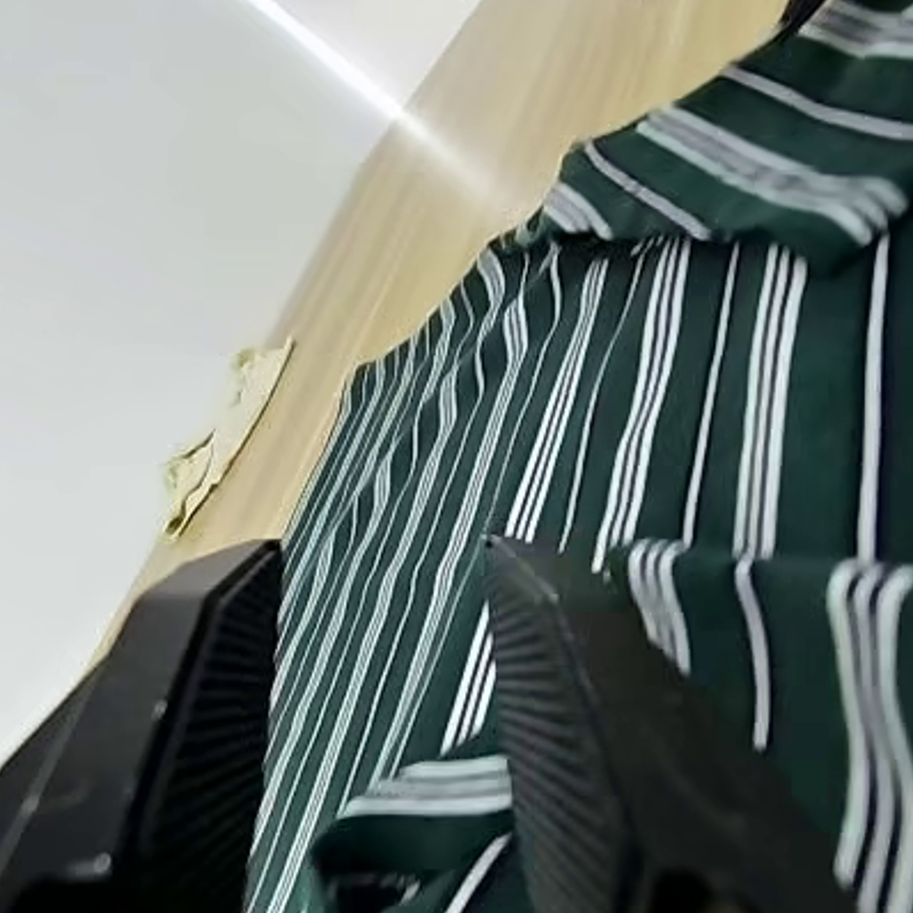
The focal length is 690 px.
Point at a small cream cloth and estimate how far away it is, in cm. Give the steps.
Location: (200, 464)
Edge pixels: (168, 512), (272, 349)
Size in the image = sqrt((272 - 168)^2 + (512 - 349)^2) = 193 px
Actual size ≈ 20.2 cm
Depth = focal length * actual size / size in the image = 690 * 20.2 / 193 = 72.2 cm
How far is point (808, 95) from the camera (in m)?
0.181
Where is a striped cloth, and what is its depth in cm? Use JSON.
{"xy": [767, 372], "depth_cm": 15.7}
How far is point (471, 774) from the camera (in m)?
0.155
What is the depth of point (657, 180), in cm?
21.4
